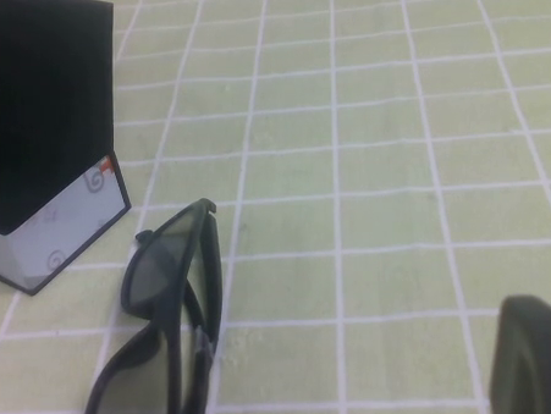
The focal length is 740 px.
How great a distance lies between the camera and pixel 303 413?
269mm

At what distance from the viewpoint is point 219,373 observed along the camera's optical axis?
28.9cm

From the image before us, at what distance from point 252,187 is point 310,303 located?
85mm

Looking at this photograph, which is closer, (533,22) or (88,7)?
(88,7)

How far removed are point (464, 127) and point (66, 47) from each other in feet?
0.657

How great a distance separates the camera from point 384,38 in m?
0.467

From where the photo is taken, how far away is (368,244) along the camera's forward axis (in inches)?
13.04

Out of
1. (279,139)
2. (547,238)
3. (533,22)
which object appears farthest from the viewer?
(533,22)

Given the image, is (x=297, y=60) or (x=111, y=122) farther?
(x=297, y=60)

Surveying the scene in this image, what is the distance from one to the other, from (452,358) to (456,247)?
0.060 m

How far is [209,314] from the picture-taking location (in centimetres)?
31.3

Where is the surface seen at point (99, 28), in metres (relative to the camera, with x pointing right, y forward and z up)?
(-0.076, 0.324, 0.077)

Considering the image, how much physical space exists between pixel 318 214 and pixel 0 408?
0.161m

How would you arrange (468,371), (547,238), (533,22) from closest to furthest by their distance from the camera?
(468,371), (547,238), (533,22)

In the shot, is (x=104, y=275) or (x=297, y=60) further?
(x=297, y=60)

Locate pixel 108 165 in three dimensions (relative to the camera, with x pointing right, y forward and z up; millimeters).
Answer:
(-81, 357, 20)

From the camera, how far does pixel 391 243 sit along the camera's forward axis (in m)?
0.329

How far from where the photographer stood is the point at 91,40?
32.8 cm

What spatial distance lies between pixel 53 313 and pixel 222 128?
144 mm

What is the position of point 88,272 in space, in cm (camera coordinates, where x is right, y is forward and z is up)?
(-8.7, 34.4, -3.1)

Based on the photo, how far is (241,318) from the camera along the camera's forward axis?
0.310 metres

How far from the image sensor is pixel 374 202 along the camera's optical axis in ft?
1.153

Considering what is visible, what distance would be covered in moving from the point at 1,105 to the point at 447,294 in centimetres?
23.6
